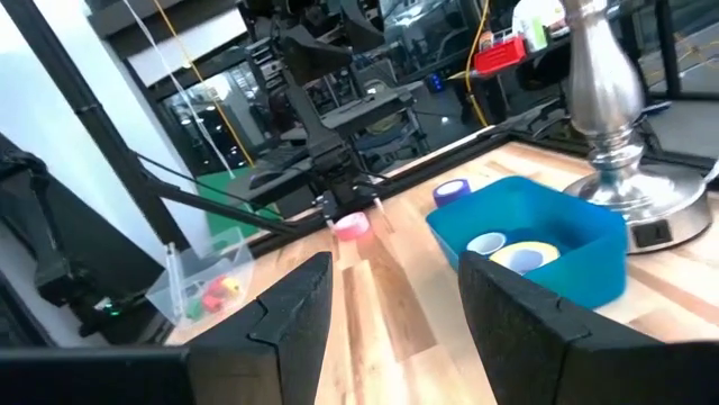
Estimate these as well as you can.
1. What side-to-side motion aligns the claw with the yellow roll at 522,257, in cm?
13.0 to the right
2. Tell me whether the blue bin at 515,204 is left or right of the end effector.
right
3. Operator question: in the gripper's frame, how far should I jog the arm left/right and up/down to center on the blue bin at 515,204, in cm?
17.1 to the right, 10.2 down
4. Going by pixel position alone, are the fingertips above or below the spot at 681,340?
above
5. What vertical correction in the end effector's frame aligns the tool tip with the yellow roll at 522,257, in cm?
10.5 down
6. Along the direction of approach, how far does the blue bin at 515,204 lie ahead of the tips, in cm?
32.8
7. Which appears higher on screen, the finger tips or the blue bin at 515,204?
the blue bin at 515,204
